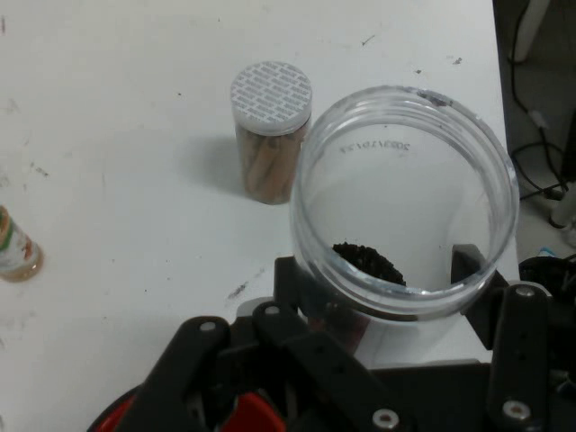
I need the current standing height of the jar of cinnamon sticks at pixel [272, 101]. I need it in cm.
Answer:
Roughly 11.8 centimetres
